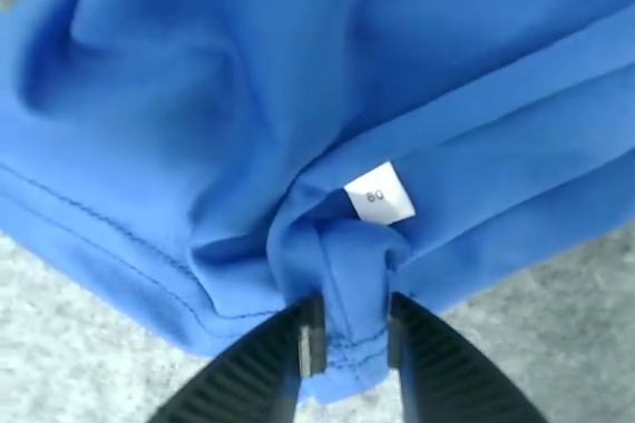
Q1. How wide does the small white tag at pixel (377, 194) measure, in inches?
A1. Just about 0.5 inches.

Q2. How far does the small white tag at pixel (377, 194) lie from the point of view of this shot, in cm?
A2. Roughly 12.7 centimeters.

